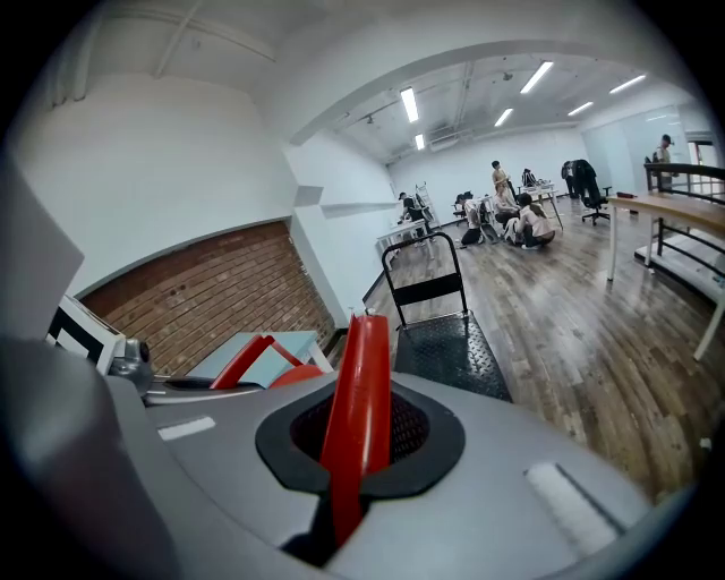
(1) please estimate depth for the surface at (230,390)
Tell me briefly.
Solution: 0.1 metres, roughly.
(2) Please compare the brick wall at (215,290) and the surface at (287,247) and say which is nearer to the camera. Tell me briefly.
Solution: Closer: the brick wall at (215,290)
